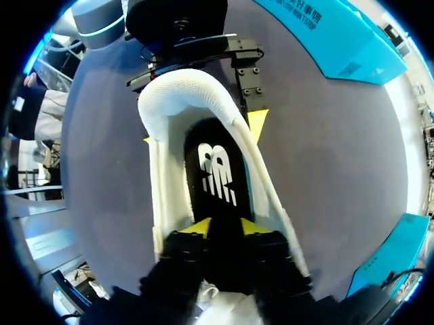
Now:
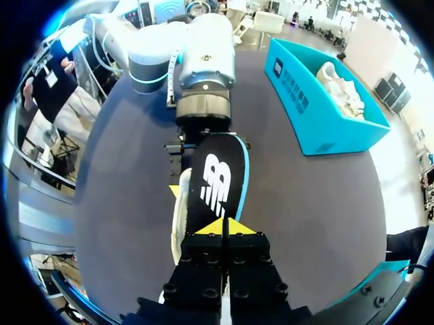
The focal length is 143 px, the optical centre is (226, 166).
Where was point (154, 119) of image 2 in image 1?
[125, 71]
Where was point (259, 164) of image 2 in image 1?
[273, 87]
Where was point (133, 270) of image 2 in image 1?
[142, 265]
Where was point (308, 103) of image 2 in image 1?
[320, 16]
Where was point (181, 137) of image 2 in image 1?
[151, 65]
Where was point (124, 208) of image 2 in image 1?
[109, 192]
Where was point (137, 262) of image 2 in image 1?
[143, 254]
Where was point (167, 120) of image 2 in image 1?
[138, 65]
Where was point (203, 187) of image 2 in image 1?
moved
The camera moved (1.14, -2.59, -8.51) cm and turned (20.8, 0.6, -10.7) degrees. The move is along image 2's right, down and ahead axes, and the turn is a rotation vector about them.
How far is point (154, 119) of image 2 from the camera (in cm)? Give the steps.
Match in image 1: (125, 71)
Lens distortion: too large to triangulate
Estimated depth ≈ 32.5 cm
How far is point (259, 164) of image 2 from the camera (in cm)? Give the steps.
Match in image 1: (273, 87)
Lens distortion: too large to triangulate
Estimated depth ≈ 28.2 cm
